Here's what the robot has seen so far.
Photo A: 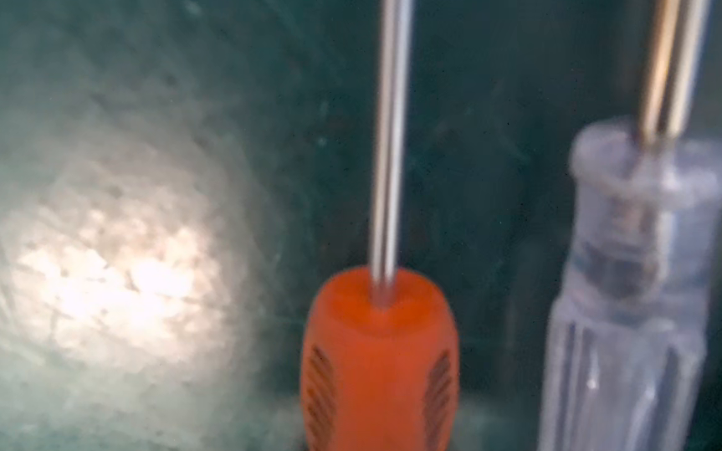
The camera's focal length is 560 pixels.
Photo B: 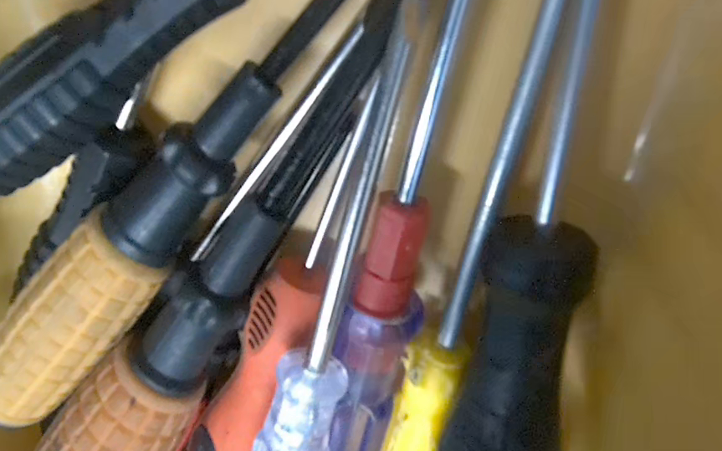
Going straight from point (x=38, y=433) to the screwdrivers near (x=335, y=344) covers 9 cm.
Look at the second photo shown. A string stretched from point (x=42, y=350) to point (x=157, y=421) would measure 3 cm.
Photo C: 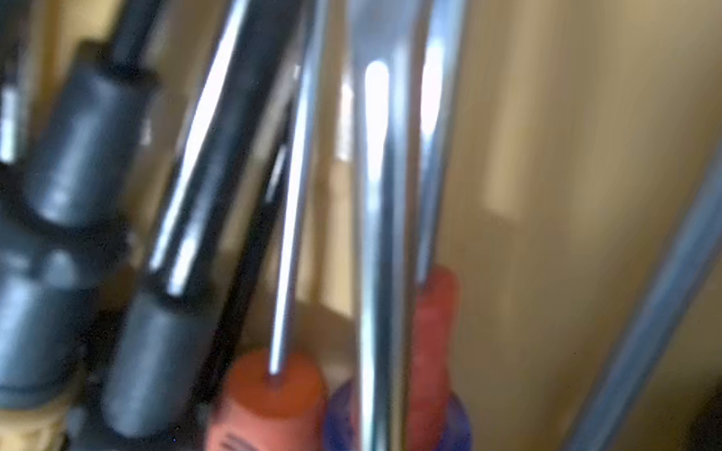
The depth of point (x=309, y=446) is 9 cm.
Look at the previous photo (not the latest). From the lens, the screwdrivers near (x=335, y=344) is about 13 cm away.
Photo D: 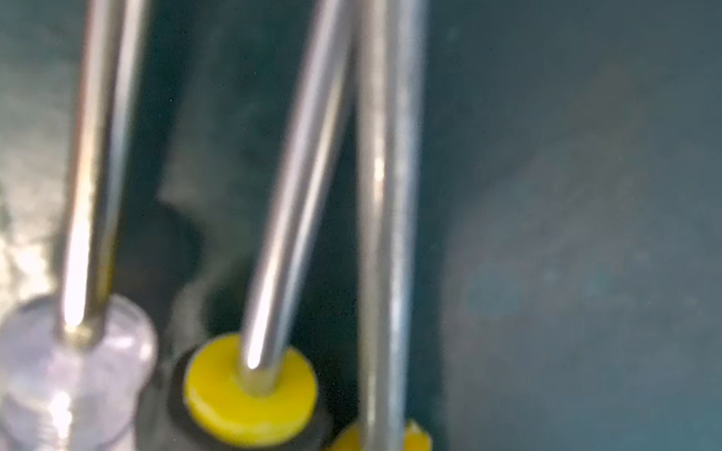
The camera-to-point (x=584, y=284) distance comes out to 7 cm.
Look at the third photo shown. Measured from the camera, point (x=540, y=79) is 7 cm away.
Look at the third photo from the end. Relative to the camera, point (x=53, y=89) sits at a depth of 11 cm.
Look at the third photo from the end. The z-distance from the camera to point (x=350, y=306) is 13 cm.
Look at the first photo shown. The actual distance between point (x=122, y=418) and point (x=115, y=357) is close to 1 cm.
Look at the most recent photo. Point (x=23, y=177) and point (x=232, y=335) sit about 3 cm from each other.
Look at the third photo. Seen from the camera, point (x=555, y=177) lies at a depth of 8 cm.
